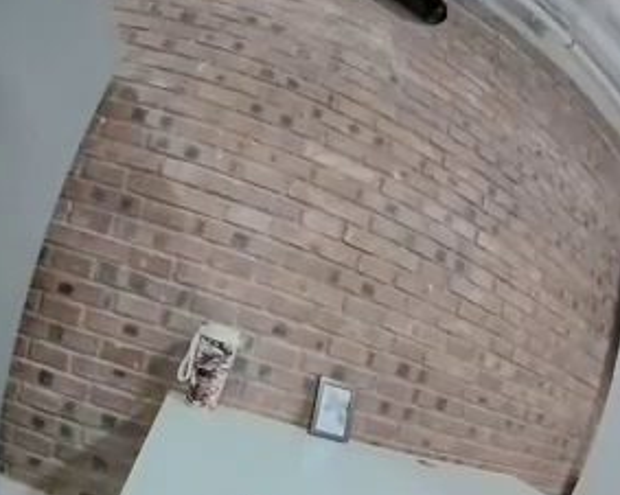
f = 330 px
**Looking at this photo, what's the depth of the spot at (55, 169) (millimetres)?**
578 mm.

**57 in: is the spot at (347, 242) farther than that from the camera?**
Nope.

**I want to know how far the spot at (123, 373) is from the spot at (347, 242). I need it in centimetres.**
65.0 cm.

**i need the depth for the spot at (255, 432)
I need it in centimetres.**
60.3 cm.

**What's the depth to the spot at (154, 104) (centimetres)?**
79.4 cm.

